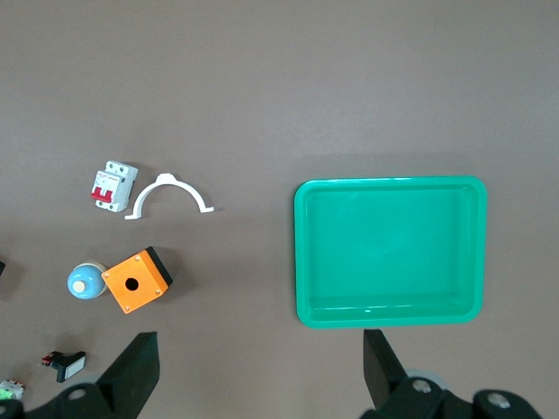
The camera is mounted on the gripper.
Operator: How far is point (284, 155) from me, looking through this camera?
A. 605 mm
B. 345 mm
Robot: A
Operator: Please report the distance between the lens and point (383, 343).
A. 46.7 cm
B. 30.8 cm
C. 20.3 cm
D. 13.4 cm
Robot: D
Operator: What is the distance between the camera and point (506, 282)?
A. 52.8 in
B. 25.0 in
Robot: B
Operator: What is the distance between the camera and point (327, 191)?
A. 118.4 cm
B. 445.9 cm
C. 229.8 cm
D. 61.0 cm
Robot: D
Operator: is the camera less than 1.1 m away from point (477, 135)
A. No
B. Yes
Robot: B
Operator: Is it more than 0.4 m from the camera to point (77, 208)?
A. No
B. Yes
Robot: B
